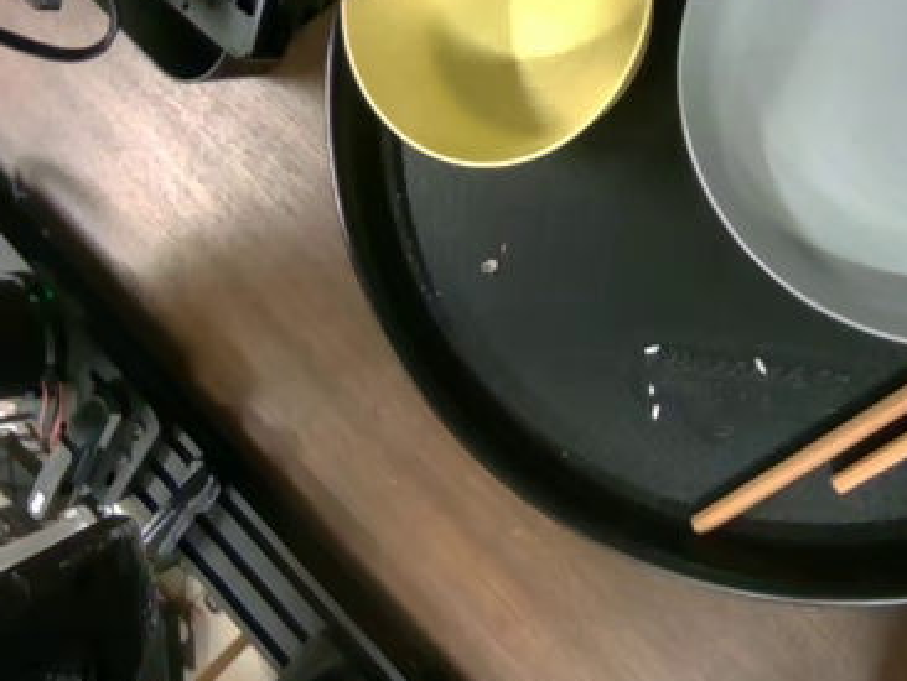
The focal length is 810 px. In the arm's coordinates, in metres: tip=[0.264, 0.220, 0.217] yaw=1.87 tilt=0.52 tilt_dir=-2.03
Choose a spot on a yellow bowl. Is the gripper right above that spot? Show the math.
Yellow bowl: pixel (494, 28)
Going straight down, the gripper lands at: (758, 322)
Error right in the picture ≈ -0.107 m
Error up in the picture ≈ 0.115 m
Picture right, in the arm's axes = (cos(yaw), sin(yaw)) = (cos(1.87), sin(1.87)) = (-0.295, 0.956)
Picture up, in the arm's axes = (-sin(yaw), cos(yaw)) = (-0.956, -0.295)
Move = error right × picture right + error up × picture up = -0.107 × (-0.295, 0.956) + 0.115 × (-0.956, -0.295) = (-0.078, -0.136) m
Goal = tip + move = (0.264, 0.220) + (-0.078, -0.136) = (0.186, 0.084) m
Distance to move = √((-0.078)² + (-0.136)²) = 0.157 m
Lined up (within 0.02 m)? 0.157 ≥ 0.02, so no
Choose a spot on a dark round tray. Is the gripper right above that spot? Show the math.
Dark round tray: pixel (625, 276)
Going straight down, the gripper lands at: (758, 322)
Error right in the picture ≈ -0.051 m
Error up in the picture ≈ 0.016 m
Picture right, in the arm's axes = (cos(yaw), sin(yaw)) = (cos(1.87), sin(1.87)) = (-0.295, 0.956)
Picture up, in the arm's axes = (-sin(yaw), cos(yaw)) = (-0.956, -0.295)
Move = error right × picture right + error up × picture up = -0.051 × (-0.295, 0.956) + 0.016 × (-0.956, -0.295) = (0.000, -0.053) m
Goal = tip + move = (0.264, 0.220) + (0.000, -0.053) = (0.264, 0.167) m
Distance to move = √(0.000² + (-0.053)²) = 0.053 m
Lined up (within 0.02 m)? 0.053 ≥ 0.02, so no
